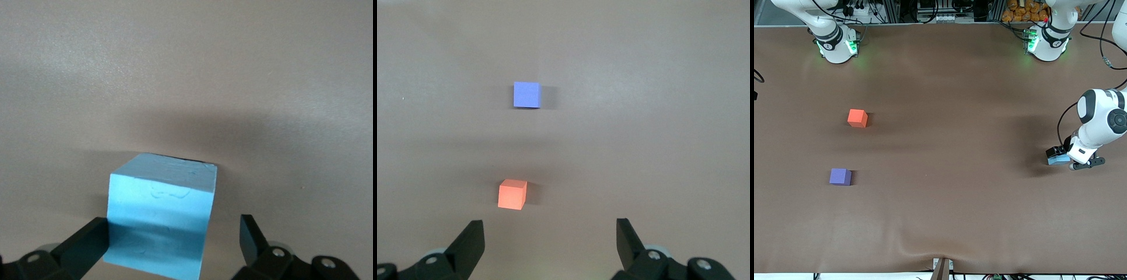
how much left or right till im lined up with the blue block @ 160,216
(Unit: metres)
Left: 0.006 meters.
